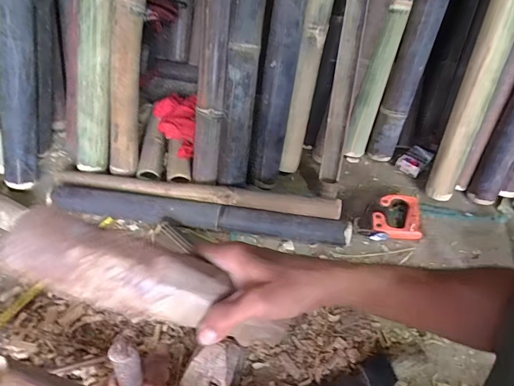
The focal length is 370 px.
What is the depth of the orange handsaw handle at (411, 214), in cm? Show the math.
Endpoints: (371, 217), (420, 217)
Actual span ≈ 11.2 cm
Span in pixels = 420 - 371 = 49 px
Distance from the camera = focal length * actual span / span in pixels = 370 * 11.2 / 49 = 84.6 cm
